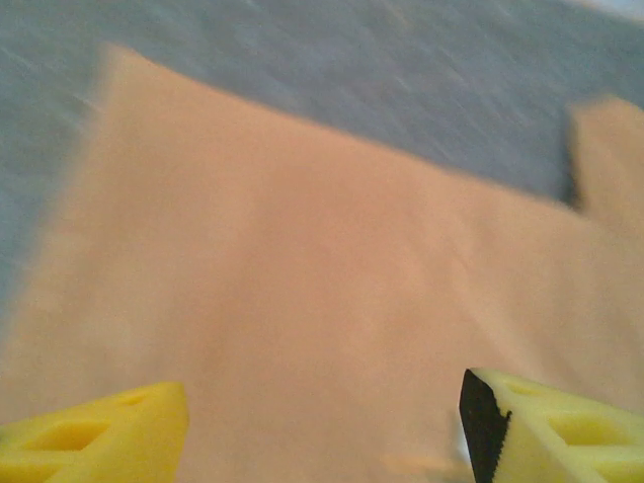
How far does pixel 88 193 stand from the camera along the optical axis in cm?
24.6

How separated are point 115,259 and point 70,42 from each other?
153 millimetres

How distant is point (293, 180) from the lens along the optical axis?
0.936ft

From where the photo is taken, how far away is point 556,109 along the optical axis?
0.373 meters

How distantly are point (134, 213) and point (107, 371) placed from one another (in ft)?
0.316

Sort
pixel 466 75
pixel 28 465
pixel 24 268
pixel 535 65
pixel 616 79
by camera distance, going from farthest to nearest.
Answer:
1. pixel 616 79
2. pixel 535 65
3. pixel 466 75
4. pixel 24 268
5. pixel 28 465

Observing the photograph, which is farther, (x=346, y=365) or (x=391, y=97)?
(x=391, y=97)

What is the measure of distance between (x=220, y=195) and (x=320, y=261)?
82 mm

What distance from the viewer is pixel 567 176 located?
0.358 m

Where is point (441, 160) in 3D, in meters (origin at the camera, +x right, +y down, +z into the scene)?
(0.097, -0.066, 0.324)

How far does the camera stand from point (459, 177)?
32.5 cm

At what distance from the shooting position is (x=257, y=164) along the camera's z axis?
11.05 inches

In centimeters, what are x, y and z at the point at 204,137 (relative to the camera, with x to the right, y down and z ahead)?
(-8.2, -7.2, 27.4)

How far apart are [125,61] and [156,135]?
58mm

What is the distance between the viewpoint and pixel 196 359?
24.2 cm

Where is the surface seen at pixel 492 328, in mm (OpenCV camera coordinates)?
(130, 66, 303)

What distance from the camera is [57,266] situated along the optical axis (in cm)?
23.3

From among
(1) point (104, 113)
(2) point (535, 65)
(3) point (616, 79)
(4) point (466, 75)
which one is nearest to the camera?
(1) point (104, 113)

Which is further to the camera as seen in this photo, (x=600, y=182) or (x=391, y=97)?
(x=600, y=182)

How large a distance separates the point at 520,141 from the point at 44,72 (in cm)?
37.0

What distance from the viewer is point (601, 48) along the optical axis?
410 millimetres

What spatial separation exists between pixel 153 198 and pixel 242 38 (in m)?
0.142
